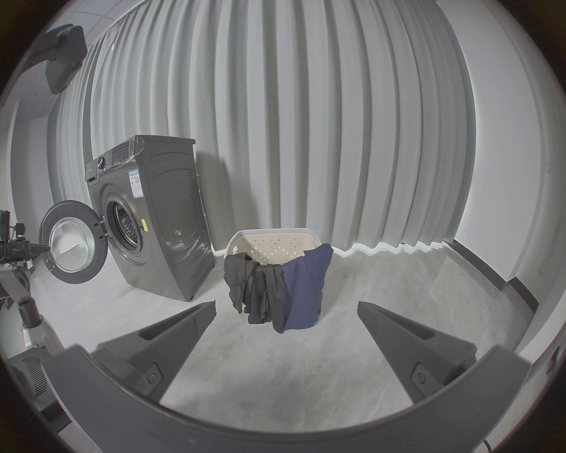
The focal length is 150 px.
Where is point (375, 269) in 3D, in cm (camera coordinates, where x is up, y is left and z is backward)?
(-30.9, -64.4, -95.7)

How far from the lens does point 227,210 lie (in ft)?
3.561

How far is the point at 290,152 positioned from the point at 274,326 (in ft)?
3.050

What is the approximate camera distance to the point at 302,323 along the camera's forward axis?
1.866ft

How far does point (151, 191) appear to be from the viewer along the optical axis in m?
0.494

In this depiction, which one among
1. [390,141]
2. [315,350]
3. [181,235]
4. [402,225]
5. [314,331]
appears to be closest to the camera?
[315,350]

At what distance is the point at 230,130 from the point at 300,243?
799 millimetres

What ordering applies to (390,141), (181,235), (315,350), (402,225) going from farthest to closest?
(402,225) → (390,141) → (181,235) → (315,350)

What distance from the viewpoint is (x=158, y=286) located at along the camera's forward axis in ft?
2.244

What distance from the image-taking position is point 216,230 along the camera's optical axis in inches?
43.63

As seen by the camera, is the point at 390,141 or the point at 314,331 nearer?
the point at 314,331

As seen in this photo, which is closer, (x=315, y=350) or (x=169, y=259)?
(x=315, y=350)

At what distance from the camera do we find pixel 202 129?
2.689 feet

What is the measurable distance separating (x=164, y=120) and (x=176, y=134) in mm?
213

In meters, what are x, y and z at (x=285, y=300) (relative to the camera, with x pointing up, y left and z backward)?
(-0.278, -0.008, -0.531)

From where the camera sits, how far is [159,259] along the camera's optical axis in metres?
0.589

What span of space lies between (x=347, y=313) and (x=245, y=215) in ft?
2.954

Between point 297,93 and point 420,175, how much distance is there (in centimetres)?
104.1

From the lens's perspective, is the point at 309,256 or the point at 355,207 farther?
the point at 355,207

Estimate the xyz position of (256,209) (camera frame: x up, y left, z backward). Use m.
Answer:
(0.119, 0.201, -1.094)

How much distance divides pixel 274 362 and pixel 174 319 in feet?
2.098

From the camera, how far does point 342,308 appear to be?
0.700 meters

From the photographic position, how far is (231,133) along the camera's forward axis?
2.738 ft
